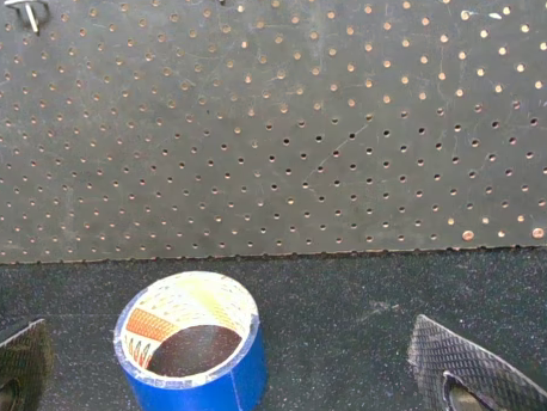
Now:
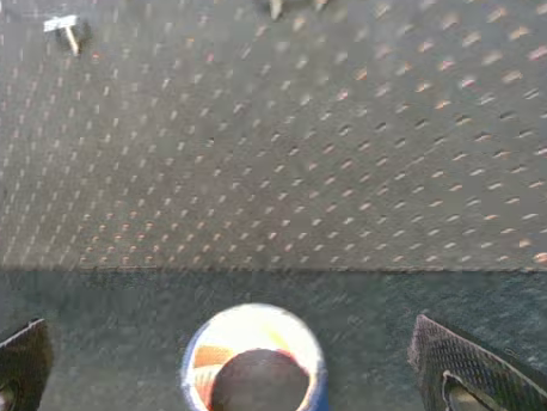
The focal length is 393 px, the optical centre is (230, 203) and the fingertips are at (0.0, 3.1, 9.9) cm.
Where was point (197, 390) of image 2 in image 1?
[131, 352]
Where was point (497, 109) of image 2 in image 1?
[415, 89]
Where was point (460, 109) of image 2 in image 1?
[384, 89]
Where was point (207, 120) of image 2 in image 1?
[157, 99]
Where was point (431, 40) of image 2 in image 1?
[355, 25]
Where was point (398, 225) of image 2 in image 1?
[336, 205]
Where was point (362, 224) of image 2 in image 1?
[303, 204]
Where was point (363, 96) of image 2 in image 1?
[300, 76]
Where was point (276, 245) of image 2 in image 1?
[222, 229]
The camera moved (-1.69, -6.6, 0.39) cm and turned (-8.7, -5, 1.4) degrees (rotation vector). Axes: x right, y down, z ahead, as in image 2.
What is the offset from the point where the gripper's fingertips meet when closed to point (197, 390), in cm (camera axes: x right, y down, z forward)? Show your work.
In image 1: (131, 352)
Lens distortion: small
Corrected for the turn = (131, 352) rotated by (8.7, 5, -1.4) degrees = (173, 287)
Parallax in y = 287 − 390 = -103 px
Pixels from centre = 287 − 203 = 84 px
Depth = (focal length × move down − pixels from centre × move ahead) / parallax = (393 × (-6.6) − 84 × 0.39) / (-103) = (-2593.8 − 32.76) / (-103) = -2626.56 / (-103) = 25.5 cm
Right of the camera = (x − centre x) × depth / focal length = (197 − 230) × 25.5 / 393 = -2.1 cm
Down from the camera = (y − centre y) × depth / focal length = (390 − 203) × 25.5 / 393 = 12.1 cm
From the fingertips = (right, down, depth) − fingertips = (-2.1, 12.1, 25.5) − (0.0, 3.1, 9.9) = (-2.1, 9.0, 15.6) cm
Between the fingers? no
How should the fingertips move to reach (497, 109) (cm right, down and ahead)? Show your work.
In image 1: (415, 89)
Lens distortion: small
Corrected for the turn = (415, 89) rotated by (8.7, 5, -1.4) degrees = (468, 8)
Parallax in y = 8 − 109 = -101 px
Pixels from centre = 8 − 203 = -195 px
Depth = (focal length × move down − pixels from centre × move ahead) / parallax = (393 × (-6.6) − (-195) × 0.39) / (-101) = (-2593.8 − (-76.05)) / (-101) = -2517.75 / (-101) = 24.9 cm
Right of the camera ≈ 17.1 cm
Down from the camera ≈ -6.0 cm
From the fingertips = (right, down, depth) − fingertips = (17.1, -6.0, 24.9) − (0.0, 3.1, 9.9) = (17.1, -9.1, 15.0) cm
Between the fingers? no
